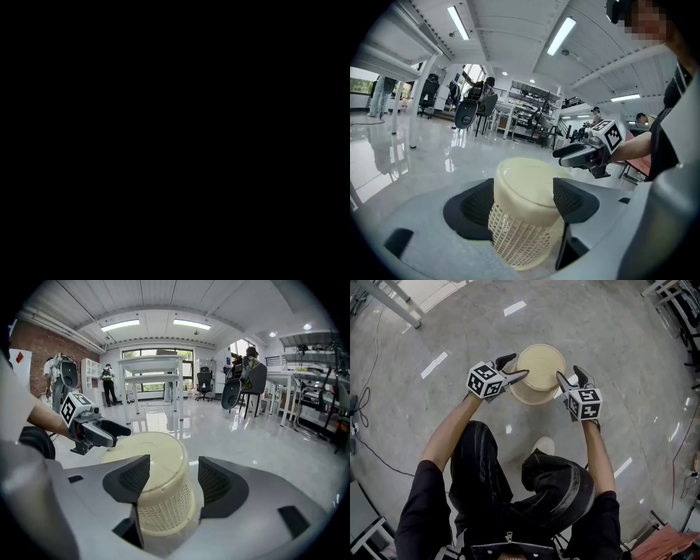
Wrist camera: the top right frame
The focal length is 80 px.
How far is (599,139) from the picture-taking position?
17.5 centimetres

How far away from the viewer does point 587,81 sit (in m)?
2.27

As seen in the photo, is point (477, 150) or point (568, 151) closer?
point (568, 151)

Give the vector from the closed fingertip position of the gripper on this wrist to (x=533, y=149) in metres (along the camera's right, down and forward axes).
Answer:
(0.181, 0.178, 1.503)

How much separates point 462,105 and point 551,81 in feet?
11.87

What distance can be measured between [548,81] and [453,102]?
4865mm

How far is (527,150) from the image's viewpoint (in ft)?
4.56

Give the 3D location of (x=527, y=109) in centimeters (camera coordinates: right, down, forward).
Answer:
(10.2, -94.2, 271.2)

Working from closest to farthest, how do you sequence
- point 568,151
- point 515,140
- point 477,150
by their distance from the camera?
point 568,151
point 477,150
point 515,140

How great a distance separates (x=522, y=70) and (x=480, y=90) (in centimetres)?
281.9

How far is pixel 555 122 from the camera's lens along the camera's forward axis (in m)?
3.20

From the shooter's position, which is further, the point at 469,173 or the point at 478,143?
the point at 478,143

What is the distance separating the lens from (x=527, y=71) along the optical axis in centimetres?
294.6

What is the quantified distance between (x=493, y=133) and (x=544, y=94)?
2314 millimetres

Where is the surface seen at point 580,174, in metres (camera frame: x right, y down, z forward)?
(0.670, 0.441, 0.828)

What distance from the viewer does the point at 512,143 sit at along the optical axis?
66.54 inches

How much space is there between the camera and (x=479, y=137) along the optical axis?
1367mm

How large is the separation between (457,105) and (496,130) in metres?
3.58

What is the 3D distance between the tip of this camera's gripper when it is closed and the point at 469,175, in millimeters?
472

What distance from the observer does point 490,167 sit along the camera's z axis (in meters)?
0.57

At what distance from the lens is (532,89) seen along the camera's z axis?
273.2cm

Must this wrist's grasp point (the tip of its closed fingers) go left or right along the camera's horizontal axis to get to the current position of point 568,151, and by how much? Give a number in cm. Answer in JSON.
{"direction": "right", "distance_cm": 14.2}

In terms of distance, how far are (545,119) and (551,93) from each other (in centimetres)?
134.7

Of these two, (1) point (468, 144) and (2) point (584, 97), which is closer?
(1) point (468, 144)

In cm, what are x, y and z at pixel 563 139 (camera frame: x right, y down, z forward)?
(117.6, 5.5, 234.6)

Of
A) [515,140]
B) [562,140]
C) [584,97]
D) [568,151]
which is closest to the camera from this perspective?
[568,151]

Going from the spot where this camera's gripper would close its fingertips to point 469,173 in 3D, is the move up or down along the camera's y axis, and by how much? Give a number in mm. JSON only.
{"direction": "down", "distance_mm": 163}
